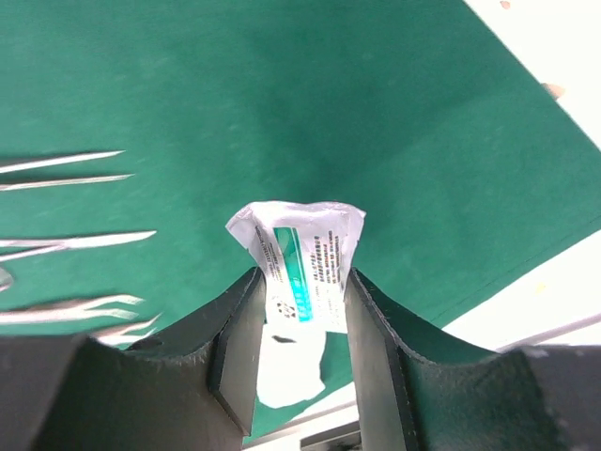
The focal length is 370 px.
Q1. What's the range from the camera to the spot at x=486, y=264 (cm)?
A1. The camera's distance to the spot at x=486, y=264 comes out to 20.9 cm.

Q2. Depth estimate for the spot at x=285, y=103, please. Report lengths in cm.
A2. The distance from the camera to the spot at x=285, y=103 is 14.7 cm.

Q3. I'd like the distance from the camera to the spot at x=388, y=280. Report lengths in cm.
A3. The spot at x=388, y=280 has a depth from the camera of 21.7 cm.

